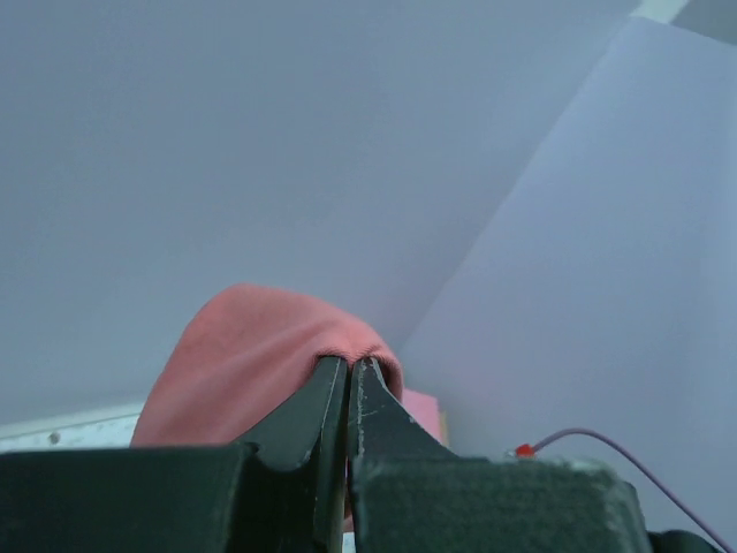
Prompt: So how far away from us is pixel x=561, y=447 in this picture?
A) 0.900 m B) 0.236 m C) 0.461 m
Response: A) 0.900 m

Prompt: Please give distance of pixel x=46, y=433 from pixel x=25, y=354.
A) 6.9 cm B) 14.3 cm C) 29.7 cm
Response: B) 14.3 cm

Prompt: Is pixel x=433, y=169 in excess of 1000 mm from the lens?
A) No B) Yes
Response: A) No

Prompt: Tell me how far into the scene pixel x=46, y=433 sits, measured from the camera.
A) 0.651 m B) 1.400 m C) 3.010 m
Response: A) 0.651 m

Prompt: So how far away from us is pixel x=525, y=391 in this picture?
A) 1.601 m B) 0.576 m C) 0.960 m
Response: C) 0.960 m

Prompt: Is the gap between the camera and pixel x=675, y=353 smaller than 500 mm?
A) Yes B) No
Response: B) No

